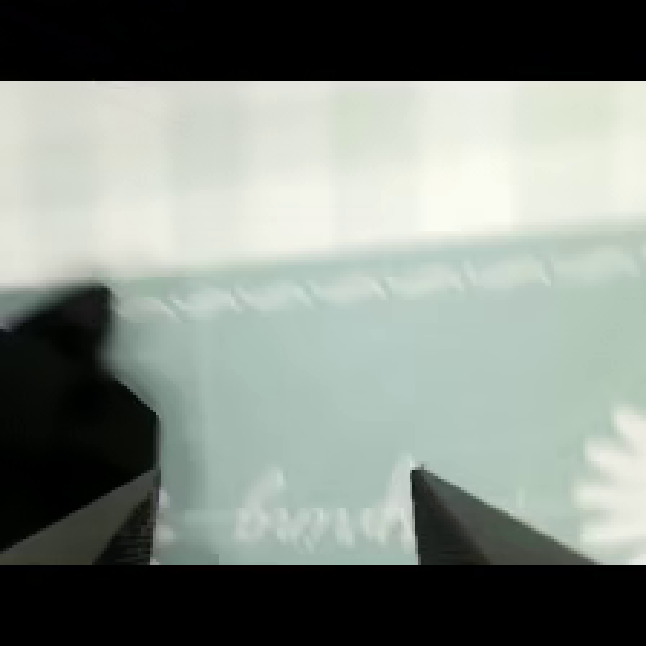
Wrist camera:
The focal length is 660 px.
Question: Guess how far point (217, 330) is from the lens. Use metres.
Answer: Approximately 0.333 m.

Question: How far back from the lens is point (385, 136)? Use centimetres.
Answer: About 30.2 cm from the camera.

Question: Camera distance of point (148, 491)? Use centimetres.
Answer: About 17.8 cm.

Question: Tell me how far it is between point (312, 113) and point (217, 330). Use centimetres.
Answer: It's about 11.3 cm.

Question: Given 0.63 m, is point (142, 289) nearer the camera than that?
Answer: Yes

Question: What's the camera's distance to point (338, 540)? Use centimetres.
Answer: Somewhere near 33.2 cm.

